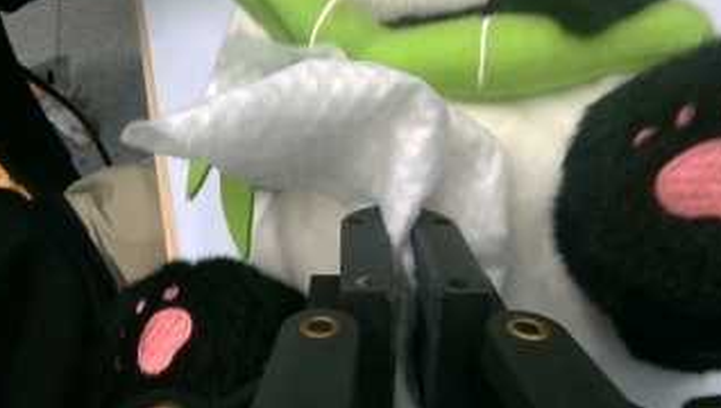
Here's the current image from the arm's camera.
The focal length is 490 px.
Checking: how far is the crumpled white wipe located at (341, 132) from my camera right now?
(A) 11.0 centimetres
(B) 7.5 centimetres
(C) 16.0 centimetres
(D) 5.2 centimetres
A
Next, the distance between the point at (109, 284) and the crumpled white wipe located at (341, 132).
(A) 14.6 centimetres
(B) 52.2 centimetres
(C) 27.6 centimetres
(D) 7.7 centimetres
C
Which is farther out, the point at (114, 5) or the point at (527, 386)?
(A) the point at (527, 386)
(B) the point at (114, 5)
B
the point at (14, 366) further than 40 centimetres from cam
(A) No
(B) Yes
A
How far away does the point at (109, 284) sit from the point where this was shot?
(A) 15.8 centimetres
(B) 65.5 centimetres
(C) 32.1 centimetres
(D) 133.5 centimetres
C
The point at (37, 10) or the point at (304, 177): which one is farther away from the camera?
(A) the point at (304, 177)
(B) the point at (37, 10)
B
How far into the scene is the point at (282, 162), counting from the camera?
(A) 3.2 centimetres
(B) 23.8 centimetres
(C) 12.1 centimetres
(D) 6.2 centimetres
C
